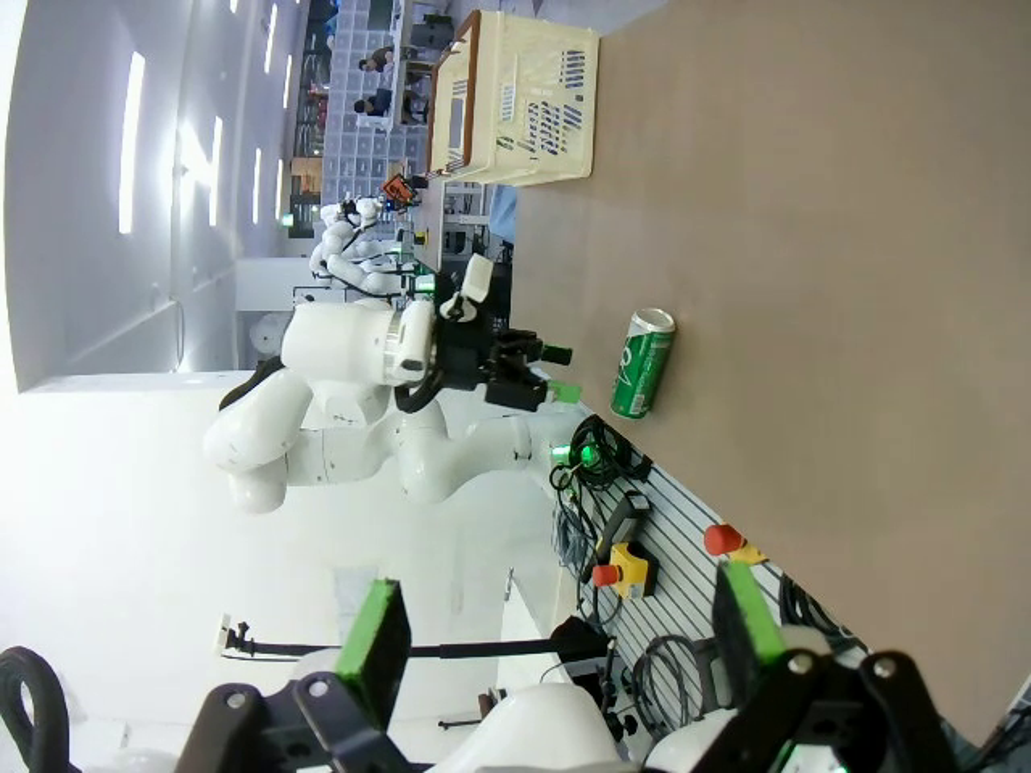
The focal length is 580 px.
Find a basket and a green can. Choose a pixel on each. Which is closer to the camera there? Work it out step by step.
Basket: at (513, 79), depth ≈ 78.4 cm
Green can: at (646, 350), depth ≈ 67.0 cm
Comparison: 67.0 < 78.4
Closer to the camera: green can
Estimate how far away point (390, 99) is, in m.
5.299
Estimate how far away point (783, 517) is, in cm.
50.1
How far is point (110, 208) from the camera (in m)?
2.550
